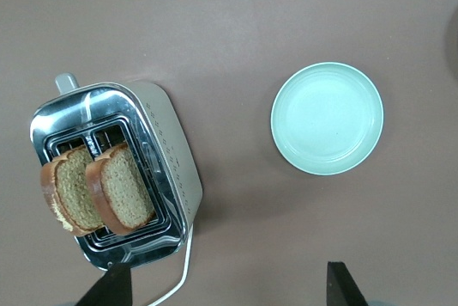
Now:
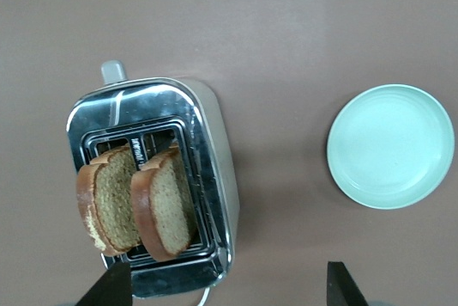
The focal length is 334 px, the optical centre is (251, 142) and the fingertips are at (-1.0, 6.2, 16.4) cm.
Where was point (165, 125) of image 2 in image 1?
[111, 122]
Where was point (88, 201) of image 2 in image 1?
[52, 191]
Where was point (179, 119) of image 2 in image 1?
[122, 115]
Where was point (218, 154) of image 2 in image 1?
[163, 141]
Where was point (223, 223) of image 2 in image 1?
[174, 199]
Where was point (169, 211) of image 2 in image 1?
[123, 192]
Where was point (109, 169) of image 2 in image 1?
[69, 164]
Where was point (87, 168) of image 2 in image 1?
[48, 164]
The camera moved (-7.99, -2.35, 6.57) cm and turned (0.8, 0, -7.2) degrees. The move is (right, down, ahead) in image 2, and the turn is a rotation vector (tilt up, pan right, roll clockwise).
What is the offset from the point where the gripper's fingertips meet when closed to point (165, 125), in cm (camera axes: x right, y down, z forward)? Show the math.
Match in image 1: (111, 122)
Lens distortion: small
Without the rotation = (111, 122) rotated by (-0.8, 0, 7.2) degrees = (114, 109)
Disparity in x = 114 - 165 = -51 px
Pixels from centre = 114 - 251 = -137 px
Depth = (focal length * move right - pixels from centre * move ahead) / disparity = (334 * (-7.99) - (-137) * 6.57) / (-51) = (-2668.66 - (-900.09)) / (-51) = -1768.57 / (-51) = 34.7 cm
Right of the camera = (x - centre x) * depth / focal length = (165 - 251) * 34.7 / 334 = -8.9 cm
Down from the camera = (y - centre y) * depth / focal length = (125 - 142) * 34.7 / 334 = -1.8 cm
Offset = (right, down, depth) - fingertips = (-8.9, -1.8, 34.7) - (-1.0, 6.2, 16.4) = (-7.9, -8.0, 18.3) cm
Would the fingertips close on that exact spot? no
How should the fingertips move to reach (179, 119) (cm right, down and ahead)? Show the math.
Match in image 1: (122, 115)
Lens distortion: small
Without the rotation = (122, 115) rotated by (-0.8, 0, 7.2) degrees = (126, 104)
Disparity in x = 126 - 179 = -53 px
Pixels from centre = 126 - 251 = -125 px
Depth = (focal length * move right - pixels from centre * move ahead) / disparity = (334 * (-7.99) - (-125) * 6.57) / (-53) = (-2668.66 - (-821.25)) / (-53) = -1847.41 / (-53) = 34.9 cm
Right of the camera = (x - centre x) * depth / focal length = (179 - 251) * 34.9 / 334 = -7.5 cm
Down from the camera = (y - centre y) * depth / focal length = (119 - 142) * 34.9 / 334 = -2.4 cm
Offset = (right, down, depth) - fingertips = (-7.5, -2.4, 34.9) - (-1.0, 6.2, 16.4) = (-6.5, -8.6, 18.5) cm
Would the fingertips close on that exact spot? no
